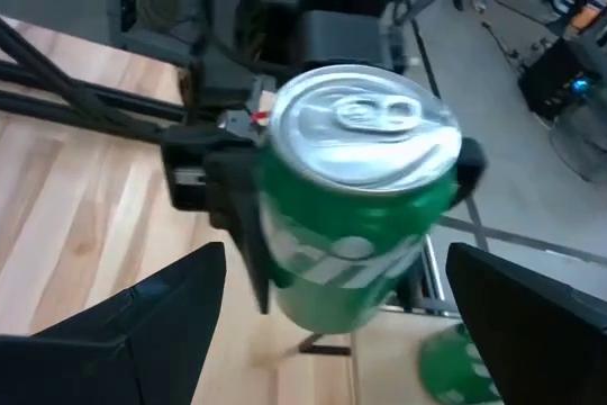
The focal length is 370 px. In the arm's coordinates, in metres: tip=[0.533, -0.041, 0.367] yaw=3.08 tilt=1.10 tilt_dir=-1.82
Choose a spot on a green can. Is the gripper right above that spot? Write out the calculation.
Green can: pixel (362, 142)
Spot straight below the gripper: (346, 261)
Offset right in the image ≈ -0.006 m (as if seen from straight overhead; perspective puts the point's pixel right of the landing spot)
Offset up in the image ≈ 0.022 m
Image right, in the arm's axes = (cos(yaw), sin(yaw)) = (cos(3.08), sin(3.08)) = (-0.998, 0.062)
Image up, in the arm's axes = (-sin(yaw), cos(yaw)) = (-0.062, -0.998)
Move = offset right * image right + offset up * image up = -0.006 * (-0.998, 0.062) + 0.022 * (-0.062, -0.998) = (0.005, -0.022) m
New position = tip + move = (0.533, -0.041) + (0.005, -0.022) = (0.538, -0.063) m
Length of the move = sqrt(0.005^2 + (-0.022)^2) = 0.023 m
Lined up (within 0.02 m)? 0.023 >= 0.02, so no
